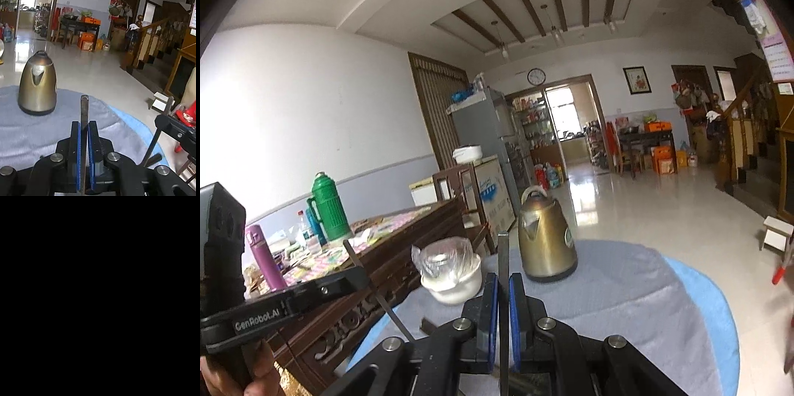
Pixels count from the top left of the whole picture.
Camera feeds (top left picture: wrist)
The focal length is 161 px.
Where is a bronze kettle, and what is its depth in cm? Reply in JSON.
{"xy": [37, 84], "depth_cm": 53.9}
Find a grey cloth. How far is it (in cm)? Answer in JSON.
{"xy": [3, 140], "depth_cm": 44.0}
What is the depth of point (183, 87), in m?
1.978
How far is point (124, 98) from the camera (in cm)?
217.3
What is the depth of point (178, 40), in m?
3.120
